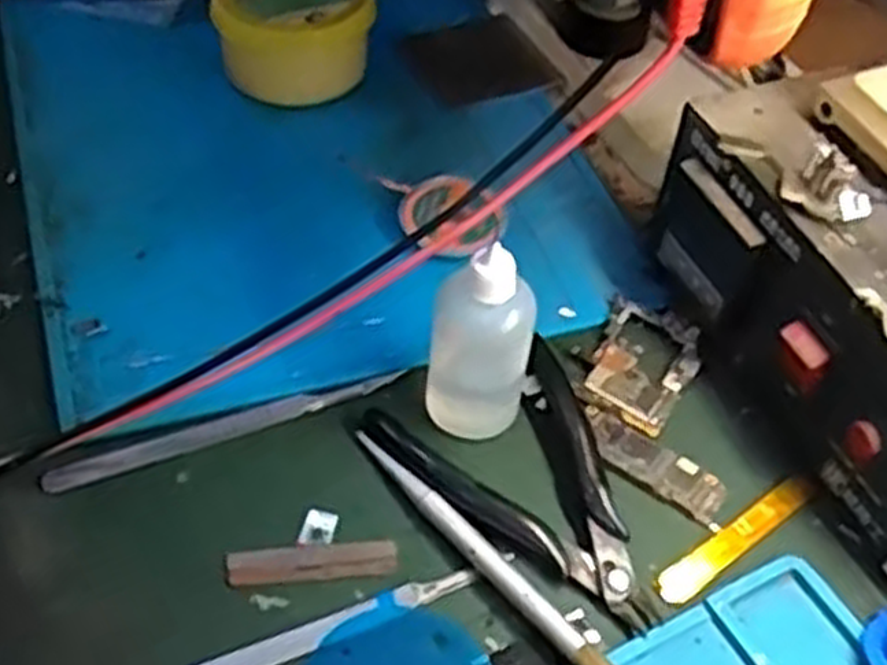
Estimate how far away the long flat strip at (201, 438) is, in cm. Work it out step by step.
Edge pixels: (40, 487), (406, 372)
Real size ≈ 14.2 cm
Apparent size = √((406 - 40)² + (487 - 372)²) = 384 px
Focal length ≈ 1090 px
Distance = focal length × real size / apparent size = 1090 × 14.2 / 384 = 40.3 cm
